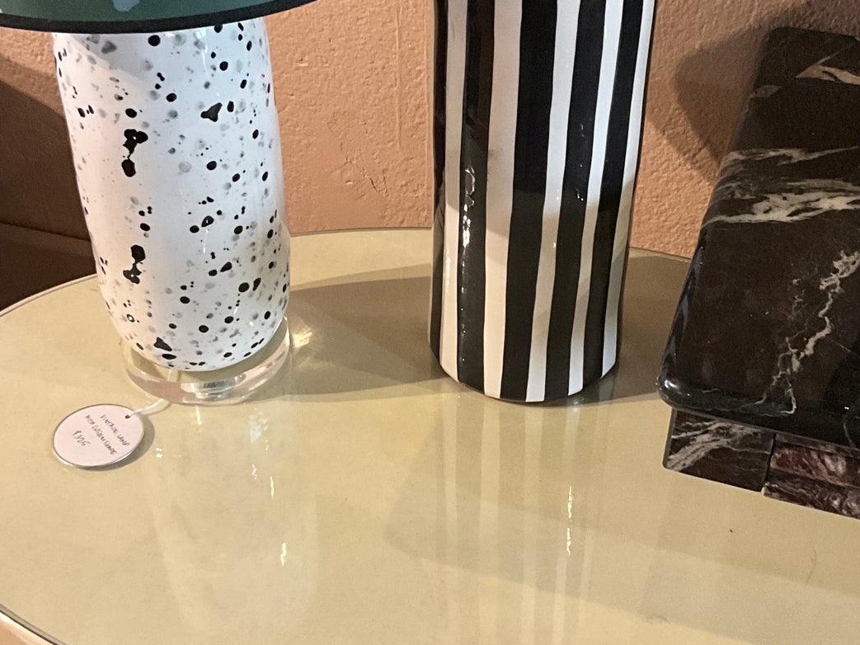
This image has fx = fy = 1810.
A ruler laid along the circular sticker tag at 98,436 would read about 54 mm.
The black and white striped vase has a depth from the camera of 931 mm.
From the viewpoint of this photo, the circular sticker tag at 98,436 is 1029 mm away.
Measured across, the white speckled lamp base at 182,200 comes to 104 mm.
